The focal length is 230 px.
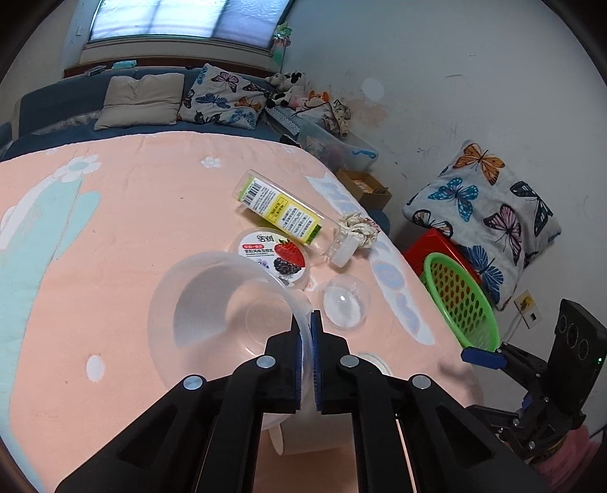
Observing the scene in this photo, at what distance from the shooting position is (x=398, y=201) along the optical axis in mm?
1166

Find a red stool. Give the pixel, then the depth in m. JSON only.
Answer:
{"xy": [436, 246], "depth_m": 0.731}

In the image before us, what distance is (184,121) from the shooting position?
4.074ft

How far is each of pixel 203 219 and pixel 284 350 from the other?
234 millimetres

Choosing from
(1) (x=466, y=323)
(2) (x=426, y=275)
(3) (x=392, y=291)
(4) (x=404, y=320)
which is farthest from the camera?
(1) (x=466, y=323)

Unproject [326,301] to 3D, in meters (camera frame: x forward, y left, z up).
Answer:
(0.256, -0.027, -0.048)

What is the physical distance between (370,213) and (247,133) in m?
0.960

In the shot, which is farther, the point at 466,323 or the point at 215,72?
the point at 215,72

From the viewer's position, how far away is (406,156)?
3.525 ft

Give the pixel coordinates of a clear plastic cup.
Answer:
[212,303]

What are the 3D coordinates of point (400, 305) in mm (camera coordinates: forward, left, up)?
(302, -136, -66)

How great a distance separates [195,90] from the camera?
119.6 cm

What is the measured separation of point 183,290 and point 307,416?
0.340ft

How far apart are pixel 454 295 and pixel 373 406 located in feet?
1.981

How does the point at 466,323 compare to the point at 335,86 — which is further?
the point at 335,86

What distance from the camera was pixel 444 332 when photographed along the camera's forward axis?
299 millimetres

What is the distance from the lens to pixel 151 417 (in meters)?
0.045

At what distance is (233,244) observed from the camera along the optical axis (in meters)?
0.249

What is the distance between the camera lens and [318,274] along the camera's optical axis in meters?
0.280
